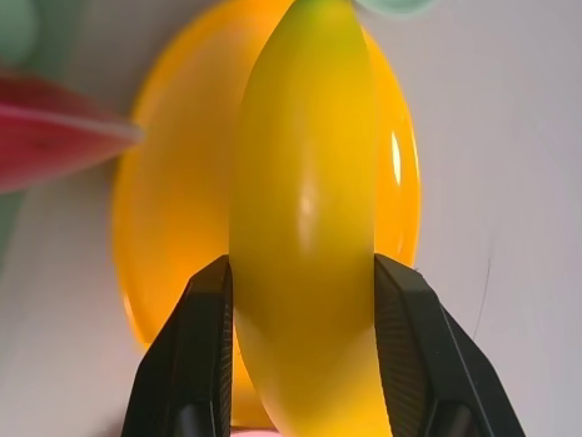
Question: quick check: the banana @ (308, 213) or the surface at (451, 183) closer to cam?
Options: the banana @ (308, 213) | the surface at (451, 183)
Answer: the banana @ (308, 213)

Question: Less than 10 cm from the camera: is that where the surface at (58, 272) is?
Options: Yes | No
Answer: No

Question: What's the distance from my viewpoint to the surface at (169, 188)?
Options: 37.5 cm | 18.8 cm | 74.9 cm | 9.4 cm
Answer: 18.8 cm

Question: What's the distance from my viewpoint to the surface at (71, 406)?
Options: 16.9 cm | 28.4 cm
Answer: 16.9 cm

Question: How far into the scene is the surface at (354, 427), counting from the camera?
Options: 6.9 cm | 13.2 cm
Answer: 13.2 cm

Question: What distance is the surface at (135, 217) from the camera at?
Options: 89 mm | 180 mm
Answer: 180 mm

